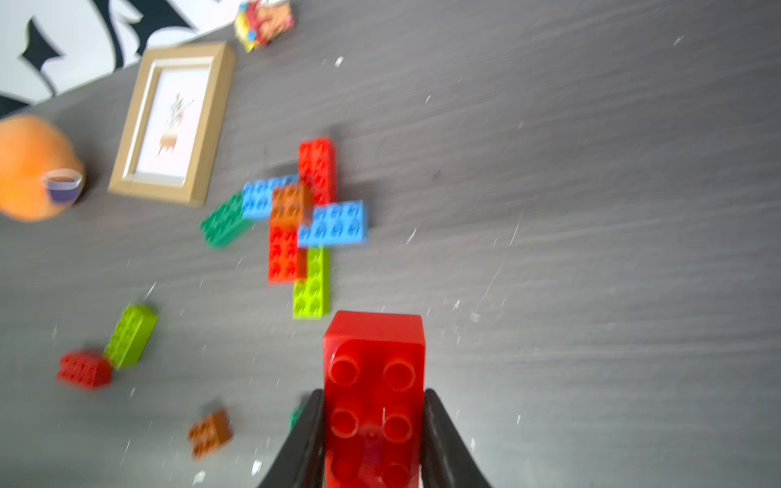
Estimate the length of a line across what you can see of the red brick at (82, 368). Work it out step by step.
Actual size ≈ 7.1 cm
Edges: (59, 363), (111, 374)
Size in pixels = √((111 - 59)² + (374 - 363)²) = 53 px
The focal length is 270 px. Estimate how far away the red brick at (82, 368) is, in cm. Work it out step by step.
Distance from the camera = focal length · actual size / size in pixels = 270 · 7.1 / 53 = 36.2 cm
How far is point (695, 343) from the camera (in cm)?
19.6
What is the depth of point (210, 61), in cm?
35.5
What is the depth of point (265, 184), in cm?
27.4
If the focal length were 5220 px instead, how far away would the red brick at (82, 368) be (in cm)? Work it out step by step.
Distance from the camera = focal length · actual size / size in pixels = 5220 · 7.1 / 53 = 699.3 cm
